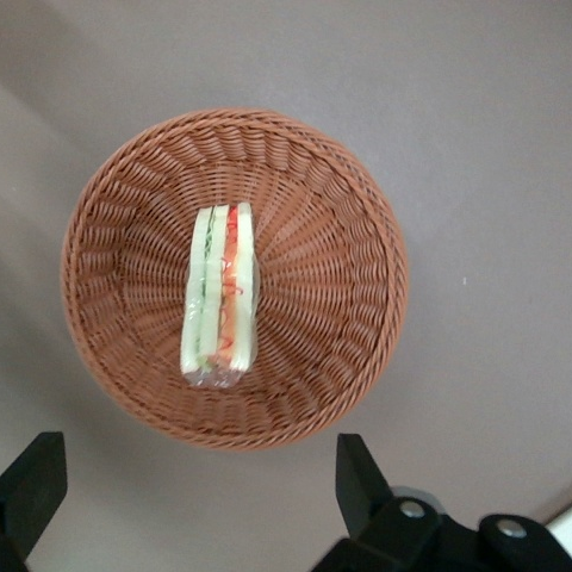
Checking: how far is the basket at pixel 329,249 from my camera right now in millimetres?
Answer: 415 mm
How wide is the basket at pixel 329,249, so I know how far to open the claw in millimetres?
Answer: 291 mm
